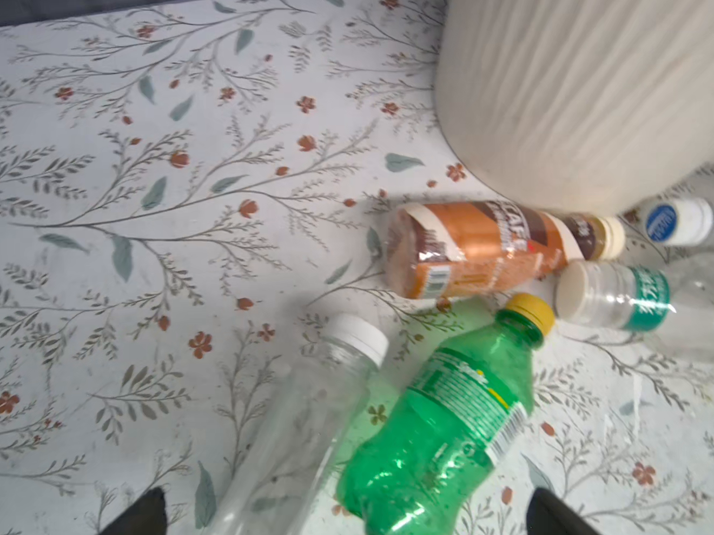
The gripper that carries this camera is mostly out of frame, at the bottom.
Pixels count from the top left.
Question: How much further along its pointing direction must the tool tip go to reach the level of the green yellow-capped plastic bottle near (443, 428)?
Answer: The fingertips would come level with the green yellow-capped plastic bottle near (443, 428) after a forward move of 7.5 centimeters.

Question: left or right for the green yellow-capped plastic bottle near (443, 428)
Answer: For alignment with the green yellow-capped plastic bottle near (443, 428), the direction of travel is right.

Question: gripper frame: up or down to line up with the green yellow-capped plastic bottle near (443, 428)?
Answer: In the tool frame, the vertical direction toward the green yellow-capped plastic bottle near (443, 428) is down.

